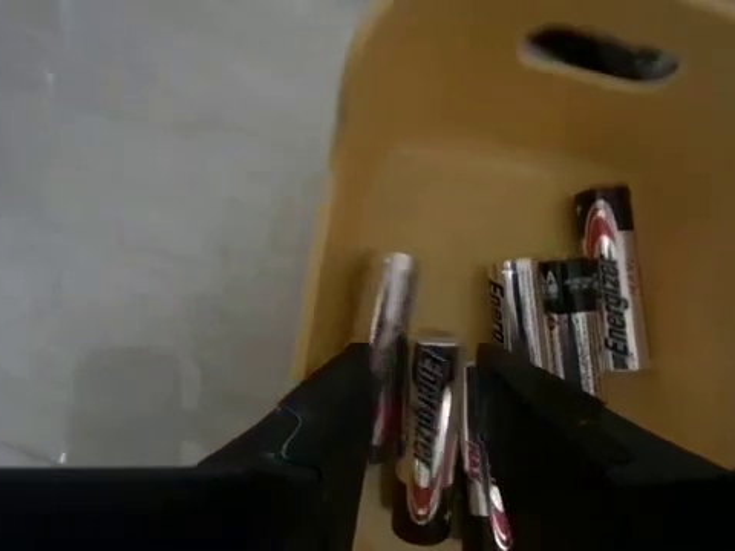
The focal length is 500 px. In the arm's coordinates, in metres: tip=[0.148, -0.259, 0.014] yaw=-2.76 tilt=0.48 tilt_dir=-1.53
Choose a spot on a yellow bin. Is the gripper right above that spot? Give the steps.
Yellow bin: pixel (493, 106)
Where the gripper would land: (421, 363)
Gap right in the image ≈ 0.016 m
Gap up in the image ≈ 0.058 m
Image right, in the arm's axes = (cos(yaw), sin(yaw)) = (cos(-2.76), sin(-2.76)) = (-0.928, -0.372)
Image up, in the arm's axes = (-sin(yaw), cos(yaw)) = (0.372, -0.928)
Move = gap right × image right + gap up × image up = 0.016 × (-0.928, -0.372) + 0.058 × (0.372, -0.928) = (0.007, -0.060) m
New position = tip + move = (0.148, -0.259) + (0.007, -0.060) = (0.155, -0.319) m
Length of the move = √(0.007² + (-0.060)²) = 0.060 m
Lined up (within 0.02 m)? 0.060 ≥ 0.02, so no
